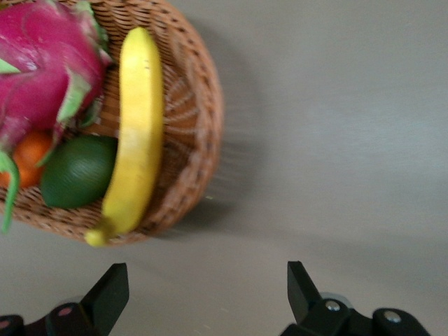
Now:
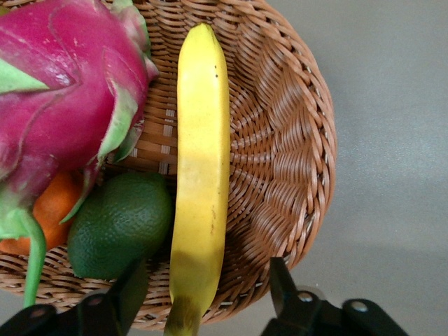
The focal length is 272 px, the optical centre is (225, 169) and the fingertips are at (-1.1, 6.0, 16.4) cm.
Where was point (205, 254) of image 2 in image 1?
[130, 194]
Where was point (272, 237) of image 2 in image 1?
[182, 187]
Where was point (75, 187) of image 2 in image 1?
[46, 142]
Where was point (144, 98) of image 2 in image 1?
[99, 80]
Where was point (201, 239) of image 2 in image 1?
[129, 184]
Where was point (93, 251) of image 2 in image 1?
[56, 188]
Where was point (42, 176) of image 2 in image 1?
[19, 132]
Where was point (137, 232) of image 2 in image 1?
[87, 177]
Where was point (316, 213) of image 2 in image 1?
[205, 172]
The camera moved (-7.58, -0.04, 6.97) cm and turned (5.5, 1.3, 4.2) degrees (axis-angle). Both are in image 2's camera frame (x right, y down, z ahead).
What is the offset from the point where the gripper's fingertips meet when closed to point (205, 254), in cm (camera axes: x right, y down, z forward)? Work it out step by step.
Same point in image 1: (130, 194)
Lens distortion: small
With the camera's turn undone = (130, 194) rotated by (-5.5, -1.3, -4.2) degrees = (125, 228)
Disparity in x = 125 - 205 = -80 px
Pixels from centre = 125 - 225 = -100 px
Depth = (focal length × move right - pixels from centre × move ahead) / disparity = (272 × (-7.58) - (-100) × 6.97) / (-80) = (-2061.76 - (-697)) / (-80) = -1364.76 / (-80) = 17.1 cm
Right of the camera = (x - centre x) × depth / focal length = (205 - 225) × 17.1 / 272 = -1.3 cm
Down from the camera = (y - centre y) × depth / focal length = (254 - 169) × 17.1 / 272 = 5.3 cm
Offset = (right, down, depth) - fingertips = (-1.3, 5.3, 17.1) - (-1.1, 6.0, 16.4) = (-0.2, -0.7, 0.7) cm
Between the fingers? maybe
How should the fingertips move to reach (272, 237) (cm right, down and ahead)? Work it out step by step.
Same point in image 1: (182, 187)
Lens distortion: small
With the camera's turn undone = (182, 187) rotated by (-5.5, -1.3, -4.2) degrees = (178, 217)
Disparity in x = 178 - 272 = -94 px
Pixels from centre = 178 - 225 = -47 px
Depth = (focal length × move right - pixels from centre × move ahead) / disparity = (272 × (-7.58) - (-47) × 6.97) / (-94) = (-2061.76 - (-327.59)) / (-94) = -1734.17 / (-94) = 18.4 cm
Right of the camera = (x - centre x) × depth / focal length = (272 - 225) × 18.4 / 272 = 3.2 cm
Down from the camera = (y - centre y) × depth / focal length = (237 - 169) × 18.4 / 272 = 4.6 cm
Offset = (right, down, depth) - fingertips = (3.2, 4.6, 18.4) - (-1.1, 6.0, 16.4) = (4.3, -1.4, 2.0) cm
Between the fingers? no
